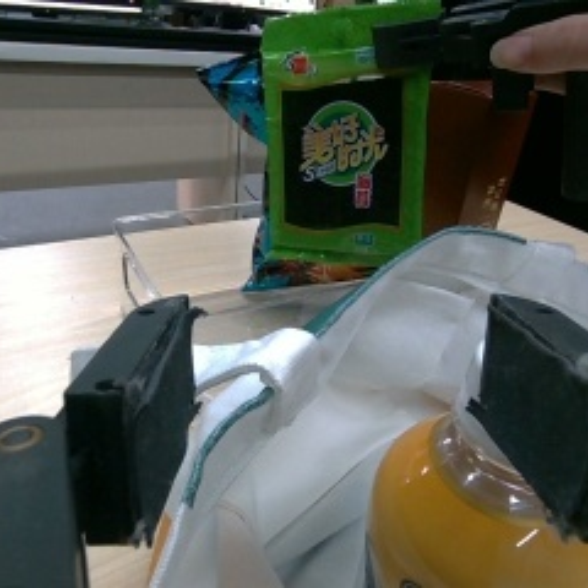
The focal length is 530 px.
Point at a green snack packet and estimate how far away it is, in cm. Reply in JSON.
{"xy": [344, 109], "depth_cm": 32.5}
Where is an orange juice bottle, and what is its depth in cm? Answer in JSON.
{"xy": [459, 532], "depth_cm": 12.1}
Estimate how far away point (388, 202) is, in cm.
33.9
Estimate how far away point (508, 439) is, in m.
0.09
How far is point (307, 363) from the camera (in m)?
0.17
